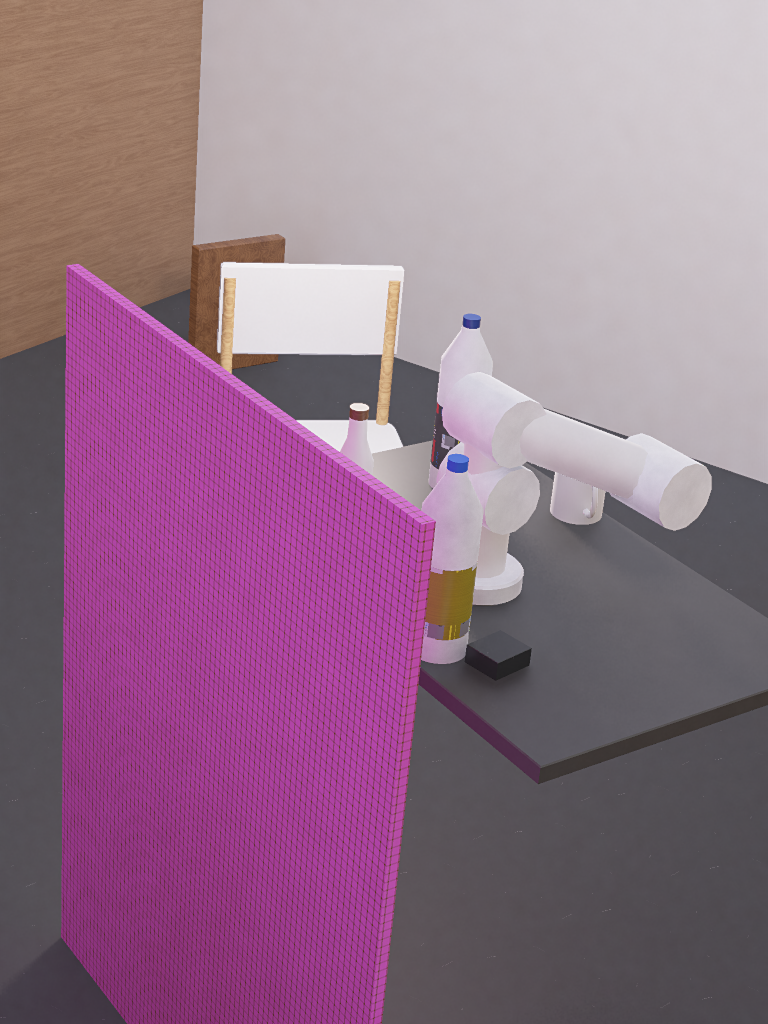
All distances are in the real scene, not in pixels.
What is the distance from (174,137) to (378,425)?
6.833 feet

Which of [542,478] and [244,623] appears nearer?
[244,623]

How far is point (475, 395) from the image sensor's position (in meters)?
2.811

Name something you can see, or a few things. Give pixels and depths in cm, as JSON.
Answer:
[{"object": "box", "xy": [498, 655], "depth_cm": 272.4}]

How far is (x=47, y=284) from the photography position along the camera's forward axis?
19.337ft

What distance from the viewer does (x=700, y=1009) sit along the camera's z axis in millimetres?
3427

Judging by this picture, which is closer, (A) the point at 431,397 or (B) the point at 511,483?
(B) the point at 511,483

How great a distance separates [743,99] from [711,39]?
0.184 meters

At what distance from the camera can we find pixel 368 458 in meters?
3.002

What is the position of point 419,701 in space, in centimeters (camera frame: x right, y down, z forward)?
(8.0, 42.9, 427.4)

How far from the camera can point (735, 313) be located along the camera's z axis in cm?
535.4

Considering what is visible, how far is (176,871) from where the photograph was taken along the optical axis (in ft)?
9.752

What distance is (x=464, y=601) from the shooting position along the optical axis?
2.715 metres

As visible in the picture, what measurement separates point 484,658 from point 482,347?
25.73 inches

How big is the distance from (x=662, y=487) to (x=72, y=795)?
1195 mm

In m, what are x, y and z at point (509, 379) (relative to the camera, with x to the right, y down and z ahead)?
(0.391, -0.413, 5.877)

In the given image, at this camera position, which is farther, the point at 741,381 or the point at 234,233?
the point at 234,233

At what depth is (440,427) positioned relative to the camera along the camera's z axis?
3214 mm
